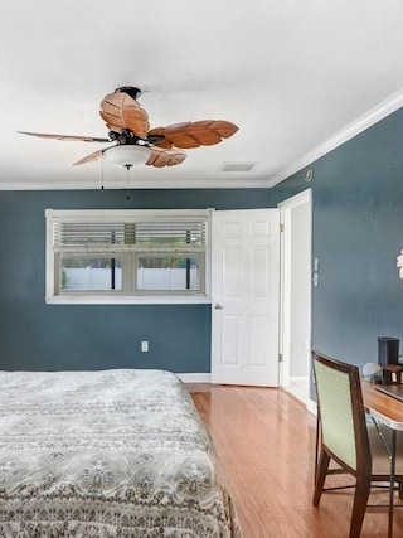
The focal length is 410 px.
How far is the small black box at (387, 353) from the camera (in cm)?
249.0
